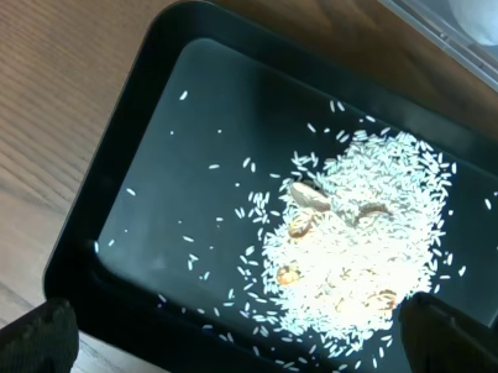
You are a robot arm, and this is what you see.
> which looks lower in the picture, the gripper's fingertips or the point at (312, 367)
the point at (312, 367)
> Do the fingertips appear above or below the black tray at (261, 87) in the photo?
below
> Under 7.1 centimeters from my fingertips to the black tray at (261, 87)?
no
